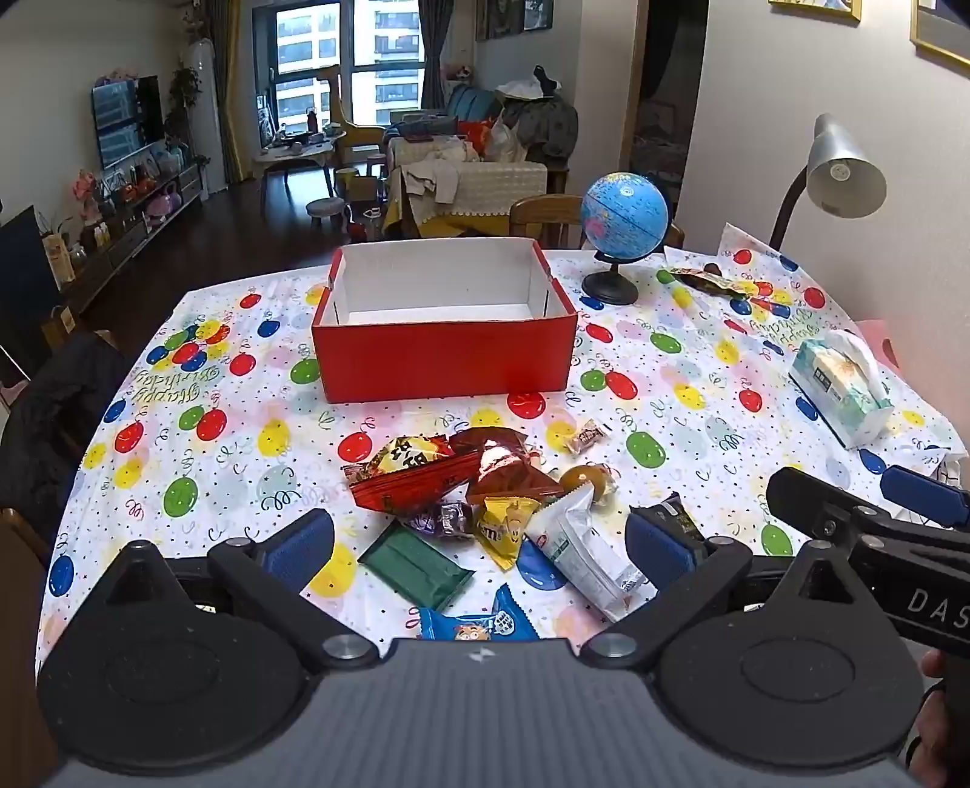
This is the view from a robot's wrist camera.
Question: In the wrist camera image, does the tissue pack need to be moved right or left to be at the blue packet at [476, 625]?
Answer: left

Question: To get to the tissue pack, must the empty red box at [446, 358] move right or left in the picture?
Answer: right

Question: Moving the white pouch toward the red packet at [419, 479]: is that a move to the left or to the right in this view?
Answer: left

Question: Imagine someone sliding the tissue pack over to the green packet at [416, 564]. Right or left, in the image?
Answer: left

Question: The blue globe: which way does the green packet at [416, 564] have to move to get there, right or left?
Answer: right

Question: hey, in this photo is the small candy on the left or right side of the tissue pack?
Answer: left

